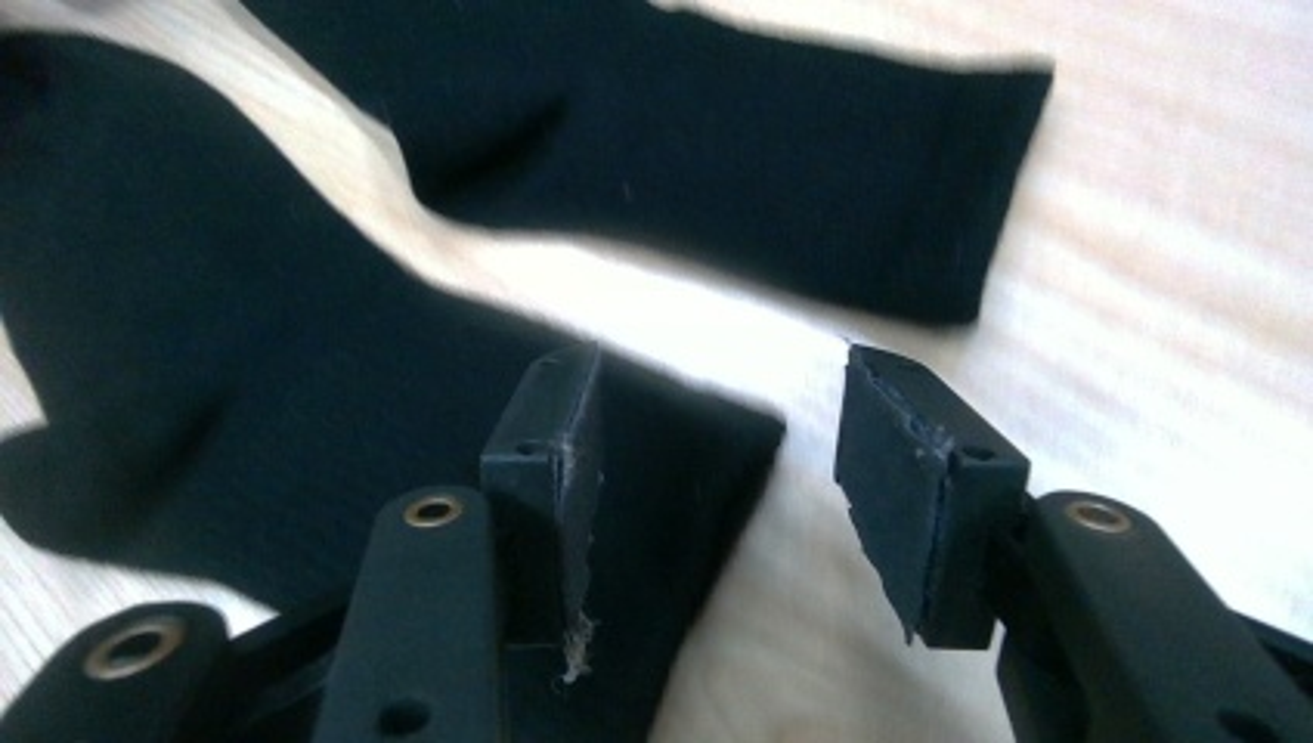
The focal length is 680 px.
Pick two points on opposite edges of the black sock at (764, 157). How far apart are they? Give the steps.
Actual span ≈ 17.9 cm
Edge pixels: (338, 85), (1007, 199)
Span in the image = √((1007 − 338)² + (199 − 85)²) = 679 px
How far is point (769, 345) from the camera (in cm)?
14.1
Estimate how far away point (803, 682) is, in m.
0.114
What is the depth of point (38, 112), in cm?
19.2
